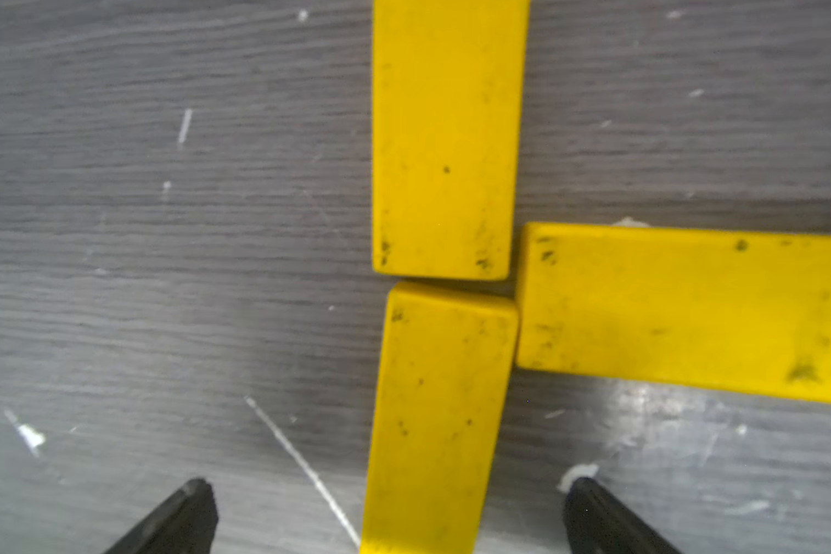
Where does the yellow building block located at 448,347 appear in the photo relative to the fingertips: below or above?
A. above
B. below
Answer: A
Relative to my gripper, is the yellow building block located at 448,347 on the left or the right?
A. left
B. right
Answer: B
